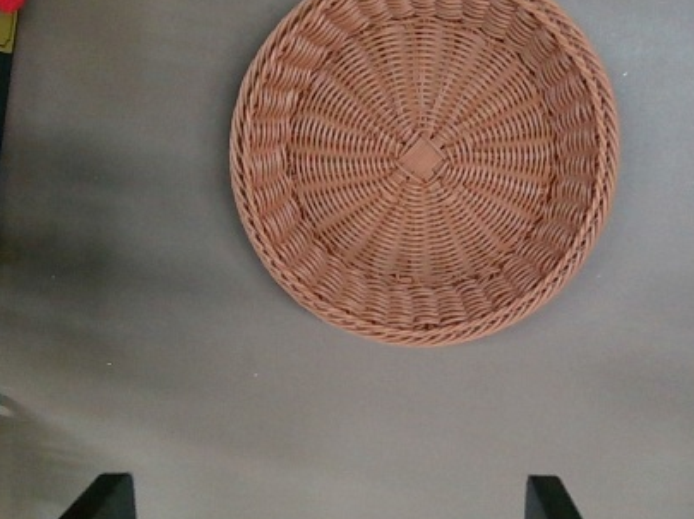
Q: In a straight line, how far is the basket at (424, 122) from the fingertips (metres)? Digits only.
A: 0.41
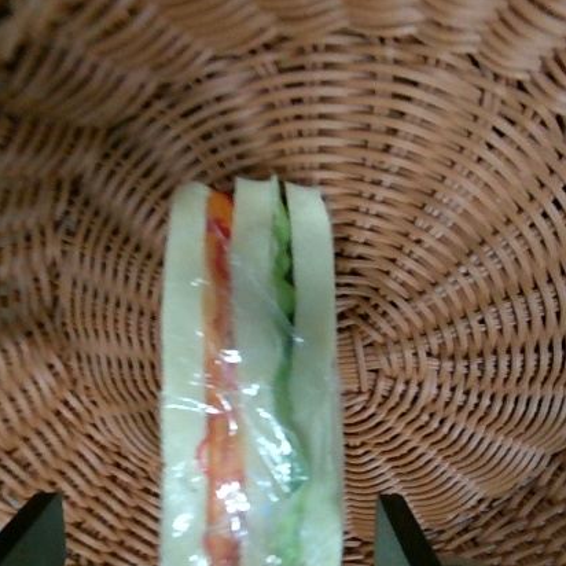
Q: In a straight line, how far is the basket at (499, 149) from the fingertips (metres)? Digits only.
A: 0.14
